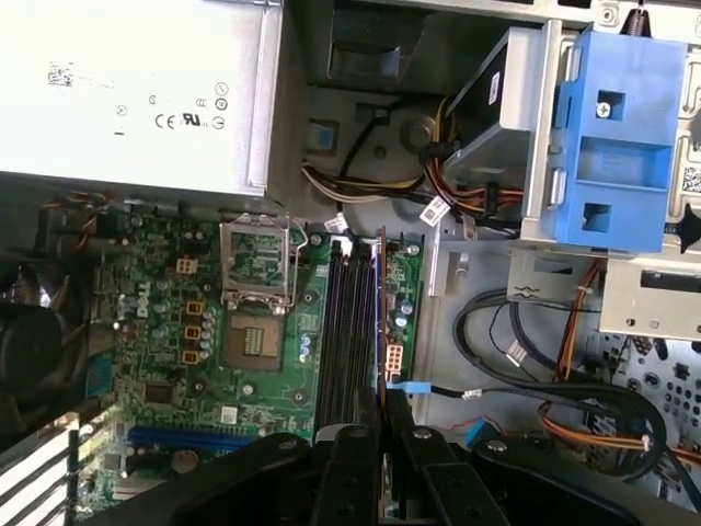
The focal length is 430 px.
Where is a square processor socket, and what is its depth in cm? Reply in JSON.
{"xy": [254, 336], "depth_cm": 32.3}
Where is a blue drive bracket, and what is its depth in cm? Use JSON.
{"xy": [617, 115], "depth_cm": 16.9}
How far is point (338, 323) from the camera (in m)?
0.319
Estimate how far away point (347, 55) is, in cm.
17.8
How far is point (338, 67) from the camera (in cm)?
17.8
